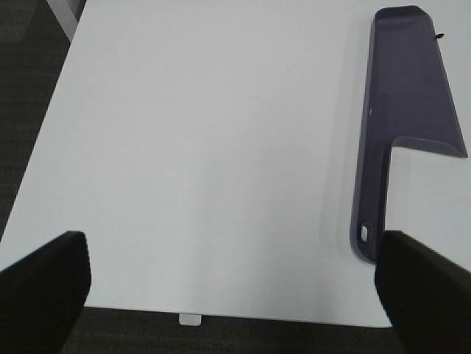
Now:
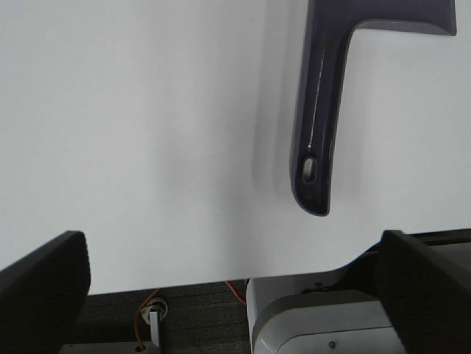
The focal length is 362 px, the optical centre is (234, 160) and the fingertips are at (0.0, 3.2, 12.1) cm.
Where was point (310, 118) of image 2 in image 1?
[365, 194]
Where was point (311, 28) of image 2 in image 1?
[363, 138]
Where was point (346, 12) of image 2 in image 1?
[386, 132]
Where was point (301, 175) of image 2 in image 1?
[360, 237]
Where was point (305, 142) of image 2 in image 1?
[362, 213]
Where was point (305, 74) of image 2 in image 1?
[361, 167]
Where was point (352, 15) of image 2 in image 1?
[391, 134]
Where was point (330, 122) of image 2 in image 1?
[380, 201]
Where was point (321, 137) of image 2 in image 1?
[375, 213]
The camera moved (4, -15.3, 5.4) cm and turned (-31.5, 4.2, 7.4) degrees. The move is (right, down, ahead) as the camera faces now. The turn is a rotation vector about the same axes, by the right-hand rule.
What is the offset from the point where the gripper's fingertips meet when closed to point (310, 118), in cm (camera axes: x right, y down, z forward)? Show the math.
Same point in image 1: (365, 194)
Lens distortion: small
Without the rotation = (365, 194) rotated by (31.5, -4.2, -7.4) degrees = (339, -34)
Parallax in y = -34 - 118 = -152 px
Pixels from centre = -34 - 160 = -194 px
Depth = (focal length * move down - pixels from centre * move ahead) / parallax = (362 * (-15.3) - (-194) * 5.4) / (-152) = (-5538.6 - (-1047.6)) / (-152) = -4491 / (-152) = 29.5 cm
Right of the camera = (x - centre x) * depth / focal length = (310 - 234) * 29.5 / 362 = 6.2 cm
Down from the camera = (y - centre y) * depth / focal length = (118 - 160) * 29.5 / 362 = -3.4 cm
From the fingertips = (right, down, depth) - fingertips = (6.2, -3.4, 29.5) - (0.0, 3.2, 12.1) = (6.2, -6.6, 17.4) cm
Is that point where the fingertips would close? no
